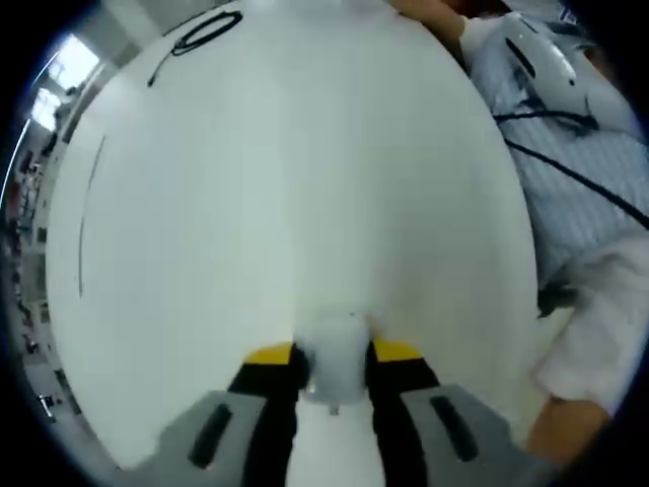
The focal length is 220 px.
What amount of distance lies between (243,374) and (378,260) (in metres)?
0.10

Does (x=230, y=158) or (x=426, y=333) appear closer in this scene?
(x=426, y=333)

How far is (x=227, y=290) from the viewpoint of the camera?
0.13 m

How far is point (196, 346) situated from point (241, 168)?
0.465ft

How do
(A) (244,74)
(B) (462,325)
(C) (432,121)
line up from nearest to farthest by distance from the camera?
(B) (462,325)
(C) (432,121)
(A) (244,74)

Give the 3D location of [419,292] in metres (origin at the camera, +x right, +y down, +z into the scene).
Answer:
(0.056, 0.031, 0.123)

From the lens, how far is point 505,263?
4.72 inches

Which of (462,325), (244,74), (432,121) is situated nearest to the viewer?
(462,325)

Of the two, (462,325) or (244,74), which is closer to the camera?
(462,325)

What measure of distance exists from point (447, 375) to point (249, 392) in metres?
0.13

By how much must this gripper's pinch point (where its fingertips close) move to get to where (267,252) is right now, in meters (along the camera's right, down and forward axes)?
(-0.038, -0.044, 0.009)

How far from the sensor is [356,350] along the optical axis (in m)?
0.10

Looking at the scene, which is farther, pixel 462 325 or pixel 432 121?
pixel 432 121

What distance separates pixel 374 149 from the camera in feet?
0.45

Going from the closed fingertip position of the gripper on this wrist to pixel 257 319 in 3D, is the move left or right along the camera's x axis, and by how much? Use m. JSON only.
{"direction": "left", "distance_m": 0.045}

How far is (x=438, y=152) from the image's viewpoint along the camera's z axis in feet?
0.44

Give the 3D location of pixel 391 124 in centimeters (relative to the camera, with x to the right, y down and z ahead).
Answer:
(4.7, -9.0, 13.9)

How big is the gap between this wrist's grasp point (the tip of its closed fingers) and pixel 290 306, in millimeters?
25

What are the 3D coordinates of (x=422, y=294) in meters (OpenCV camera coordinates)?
(0.058, 0.033, 0.123)

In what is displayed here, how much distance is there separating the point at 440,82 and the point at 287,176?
0.18 meters

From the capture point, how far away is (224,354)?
0.415 feet

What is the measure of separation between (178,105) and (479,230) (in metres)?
0.33

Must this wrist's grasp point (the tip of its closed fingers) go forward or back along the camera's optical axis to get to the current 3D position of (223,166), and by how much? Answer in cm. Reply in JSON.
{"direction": "forward", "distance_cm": 2.0}

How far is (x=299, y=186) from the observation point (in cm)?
13.8

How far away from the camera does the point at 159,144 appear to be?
0.16m

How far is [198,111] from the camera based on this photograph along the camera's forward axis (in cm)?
15.8

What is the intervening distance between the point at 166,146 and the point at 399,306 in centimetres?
25.5
